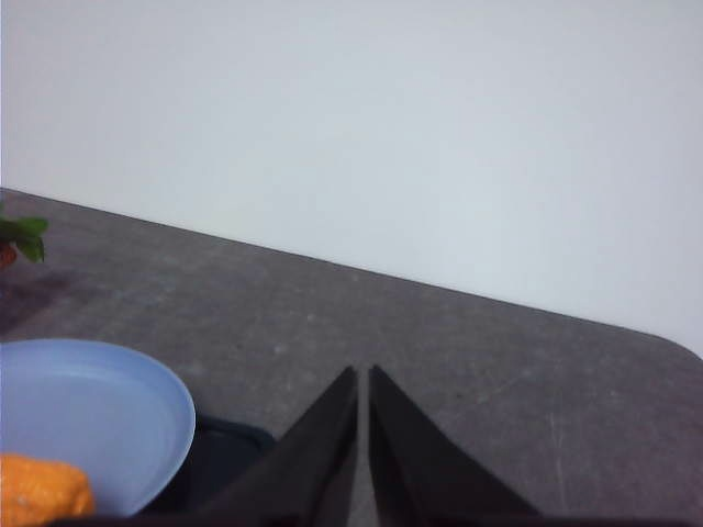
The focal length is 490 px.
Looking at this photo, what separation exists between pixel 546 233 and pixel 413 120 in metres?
0.250

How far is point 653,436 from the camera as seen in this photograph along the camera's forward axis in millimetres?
510

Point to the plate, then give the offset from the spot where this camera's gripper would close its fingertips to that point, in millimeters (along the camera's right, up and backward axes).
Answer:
(98, 406), offset (-197, -79, -249)

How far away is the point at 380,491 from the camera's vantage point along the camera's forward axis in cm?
10.0

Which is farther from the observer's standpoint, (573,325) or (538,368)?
(573,325)

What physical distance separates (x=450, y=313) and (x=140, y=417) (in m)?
0.434

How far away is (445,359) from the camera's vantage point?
56.6 centimetres

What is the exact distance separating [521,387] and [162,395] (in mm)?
369

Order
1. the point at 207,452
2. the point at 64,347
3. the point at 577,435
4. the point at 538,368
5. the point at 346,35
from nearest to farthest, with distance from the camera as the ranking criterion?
the point at 207,452
the point at 64,347
the point at 577,435
the point at 538,368
the point at 346,35

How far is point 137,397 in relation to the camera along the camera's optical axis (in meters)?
0.383

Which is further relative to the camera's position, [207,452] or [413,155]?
[413,155]

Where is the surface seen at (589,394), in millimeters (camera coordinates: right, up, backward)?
(258, -150, -560)

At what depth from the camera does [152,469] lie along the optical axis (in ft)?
1.075

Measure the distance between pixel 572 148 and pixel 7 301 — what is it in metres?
0.684

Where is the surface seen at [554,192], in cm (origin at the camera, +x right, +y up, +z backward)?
(26.9, 9.6, -69.0)

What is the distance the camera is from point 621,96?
25.03 inches

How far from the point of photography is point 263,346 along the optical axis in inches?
20.20

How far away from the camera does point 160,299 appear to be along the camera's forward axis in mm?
559

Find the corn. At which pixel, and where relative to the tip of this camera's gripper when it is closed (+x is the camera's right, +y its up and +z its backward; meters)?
(40,495), offset (-0.161, -0.087, -0.123)
